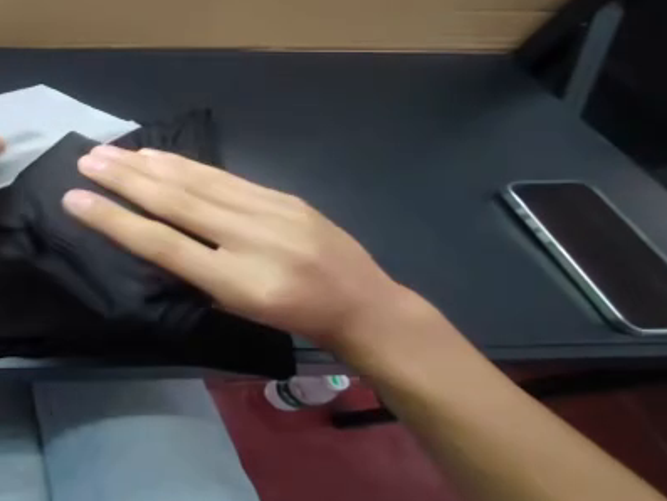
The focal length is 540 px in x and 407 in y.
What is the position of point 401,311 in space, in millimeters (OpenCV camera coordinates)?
(27, 35, 311)

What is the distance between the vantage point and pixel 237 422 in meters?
1.253

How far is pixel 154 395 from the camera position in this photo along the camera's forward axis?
1.451 feet

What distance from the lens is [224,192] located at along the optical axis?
25.0cm

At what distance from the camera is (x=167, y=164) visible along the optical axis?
0.255m

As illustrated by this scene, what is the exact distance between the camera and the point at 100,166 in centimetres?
24.0

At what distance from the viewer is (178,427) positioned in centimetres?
43.4

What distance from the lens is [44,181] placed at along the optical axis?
23.0 cm

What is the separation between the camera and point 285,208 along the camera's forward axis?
259mm

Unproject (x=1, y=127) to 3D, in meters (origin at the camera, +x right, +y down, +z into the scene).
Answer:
(-0.196, -0.097, 0.301)

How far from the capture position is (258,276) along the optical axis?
23.4 centimetres
